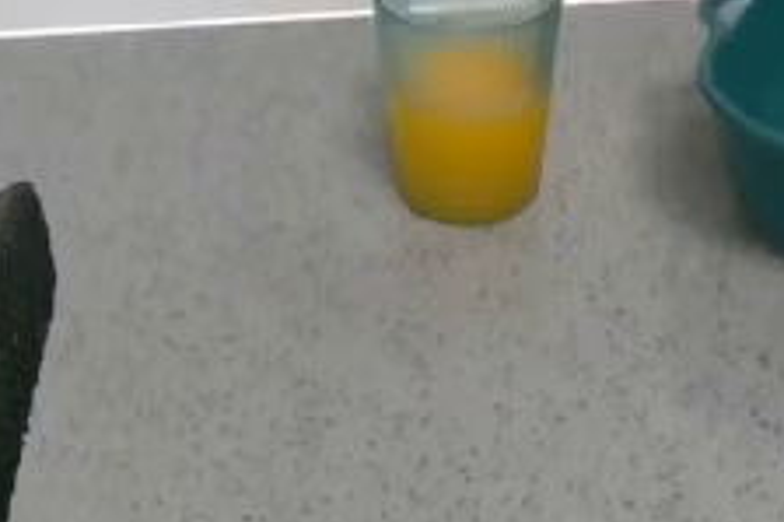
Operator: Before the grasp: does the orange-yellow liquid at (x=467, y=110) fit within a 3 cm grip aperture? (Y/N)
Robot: N.
